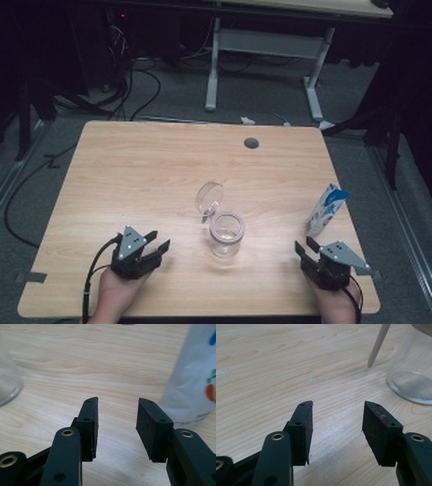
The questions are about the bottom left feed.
what's the gap in depth from the spot at column 148, row 458 to the spot at column 108, row 349
Report lengths in centimeters. Leave out the unit. 15
Please compare the spot at column 175, row 399 and the spot at column 27, row 347 and say which is nearer to the camera. spot at column 175, row 399
In this picture, how far from the camera is the pouch at column 212, row 374? Report lengths in centimeters. Leave out the unit. 11
What's the spatial distance between the pouch at column 212, row 374 and the spot at column 27, row 347? Report lengths in centimeters. Leave out the unit. 30
Is the spot at column 104, row 469 at less than 30 cm from the camera? Answer yes or no. Yes
Which is farther from the spot the photo was taken from, the spot at column 188, row 379 or the spot at column 32, row 447? spot at column 32, row 447
